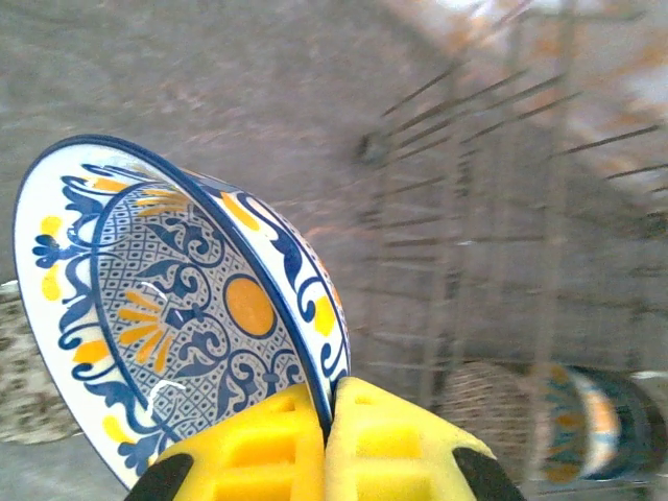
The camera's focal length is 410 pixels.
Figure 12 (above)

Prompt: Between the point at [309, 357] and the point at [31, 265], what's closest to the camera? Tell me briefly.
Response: The point at [309, 357], it seems.

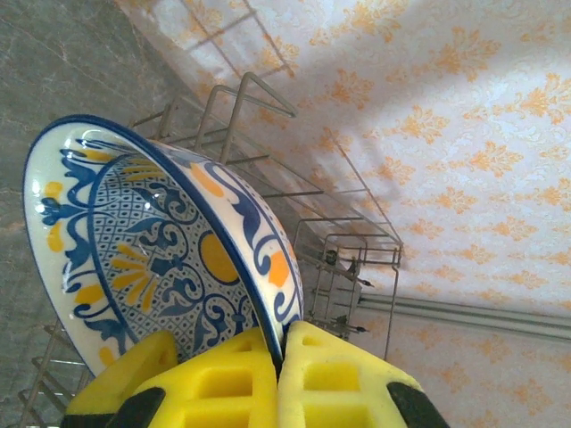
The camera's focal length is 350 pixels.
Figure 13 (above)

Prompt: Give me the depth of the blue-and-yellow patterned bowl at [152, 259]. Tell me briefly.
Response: About 6.1 inches from the camera.

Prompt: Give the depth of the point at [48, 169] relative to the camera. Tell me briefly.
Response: Maybe 5.1 inches.

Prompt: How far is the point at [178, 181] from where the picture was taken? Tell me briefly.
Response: About 3.1 inches from the camera.

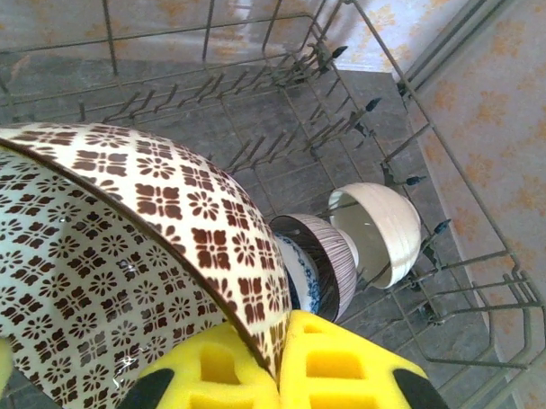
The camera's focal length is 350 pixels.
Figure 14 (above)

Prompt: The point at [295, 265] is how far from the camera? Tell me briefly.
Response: Close to 11.7 inches.

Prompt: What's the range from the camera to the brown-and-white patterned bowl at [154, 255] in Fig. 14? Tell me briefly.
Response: The brown-and-white patterned bowl at [154, 255] in Fig. 14 sits about 5.6 inches away.

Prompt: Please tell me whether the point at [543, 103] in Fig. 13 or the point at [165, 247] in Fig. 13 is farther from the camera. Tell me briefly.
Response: The point at [543, 103] in Fig. 13 is the farther one.

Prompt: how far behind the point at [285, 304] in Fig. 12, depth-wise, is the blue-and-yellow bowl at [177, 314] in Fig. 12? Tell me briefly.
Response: The blue-and-yellow bowl at [177, 314] in Fig. 12 is 2.8 inches farther back.

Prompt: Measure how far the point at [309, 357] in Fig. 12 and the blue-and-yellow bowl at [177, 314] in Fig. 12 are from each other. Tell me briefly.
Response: 3.5 inches or so.

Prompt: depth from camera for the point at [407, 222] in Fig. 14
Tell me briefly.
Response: Approximately 13.1 inches.

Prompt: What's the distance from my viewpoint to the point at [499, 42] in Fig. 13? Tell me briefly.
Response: 12.2 inches or so.

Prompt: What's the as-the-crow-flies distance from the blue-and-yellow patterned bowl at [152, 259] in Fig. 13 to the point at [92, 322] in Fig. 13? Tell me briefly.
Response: That's roughly 1.4 inches.

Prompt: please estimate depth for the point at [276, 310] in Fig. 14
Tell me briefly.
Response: I'd say 3.0 inches.

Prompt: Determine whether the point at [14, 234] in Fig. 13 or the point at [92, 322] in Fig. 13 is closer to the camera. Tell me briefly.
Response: The closer one is the point at [92, 322] in Fig. 13.

